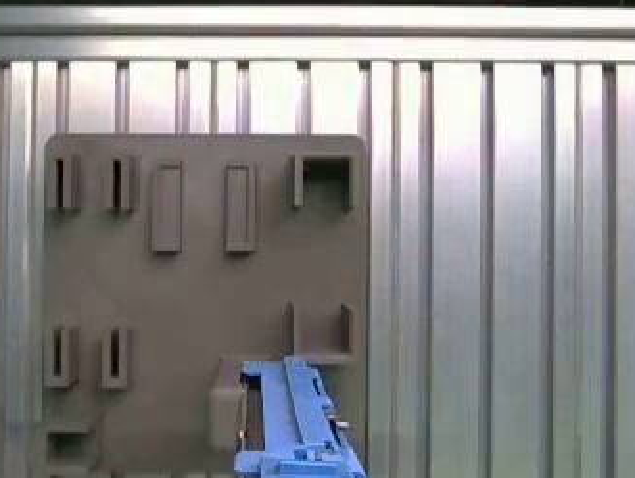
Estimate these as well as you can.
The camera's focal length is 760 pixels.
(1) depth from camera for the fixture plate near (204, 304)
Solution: Approx. 48.1 cm.
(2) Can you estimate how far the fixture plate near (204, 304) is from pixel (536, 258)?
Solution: Approx. 21.8 cm.
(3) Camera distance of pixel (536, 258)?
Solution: Approx. 50.8 cm.
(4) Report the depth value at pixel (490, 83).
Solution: Approx. 50.8 cm.
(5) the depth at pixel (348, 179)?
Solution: Approx. 47.5 cm.
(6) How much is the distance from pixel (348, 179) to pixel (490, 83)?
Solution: Approx. 11.9 cm.
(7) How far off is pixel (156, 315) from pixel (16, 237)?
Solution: Approx. 10.8 cm.
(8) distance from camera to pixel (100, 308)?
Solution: Approx. 47.8 cm.
